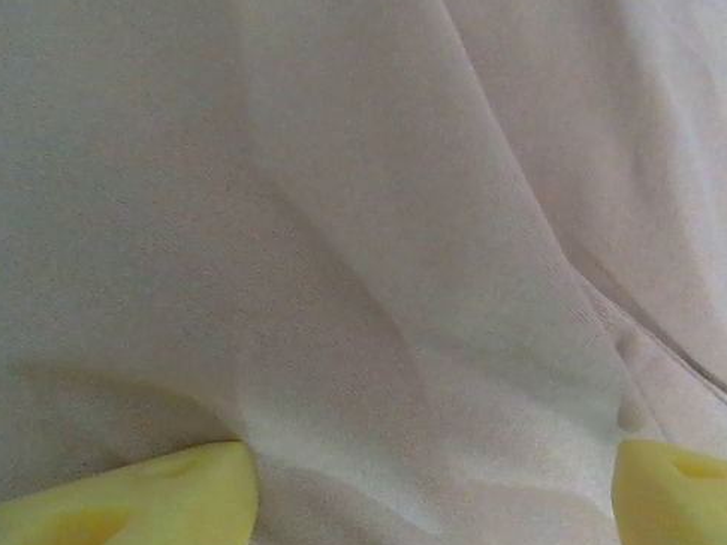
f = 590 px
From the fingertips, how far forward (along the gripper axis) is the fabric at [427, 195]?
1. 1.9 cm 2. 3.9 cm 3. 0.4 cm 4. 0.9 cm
1.
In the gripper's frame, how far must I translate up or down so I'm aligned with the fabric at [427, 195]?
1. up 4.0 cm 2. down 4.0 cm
1.
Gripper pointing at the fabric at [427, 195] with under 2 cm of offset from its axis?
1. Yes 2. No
2.
